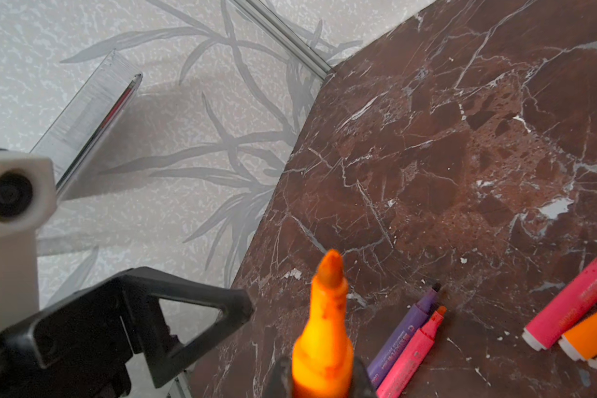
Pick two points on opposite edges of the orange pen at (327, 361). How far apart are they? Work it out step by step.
Physical size ≈ 1.4 cm
Edge pixels: (291, 361), (352, 361)
Size in the image = 352 - 291 = 61 px
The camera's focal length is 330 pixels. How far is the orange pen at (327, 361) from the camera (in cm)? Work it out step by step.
Depth = focal length × physical size / size in the image = 330 × 1.4 / 61 = 7.6 cm
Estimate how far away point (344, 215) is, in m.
0.459
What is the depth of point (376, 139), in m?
0.485
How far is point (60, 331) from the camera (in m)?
0.153
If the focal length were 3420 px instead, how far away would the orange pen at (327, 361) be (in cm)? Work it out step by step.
Depth = focal length × physical size / size in the image = 3420 × 1.4 / 61 = 78.5 cm
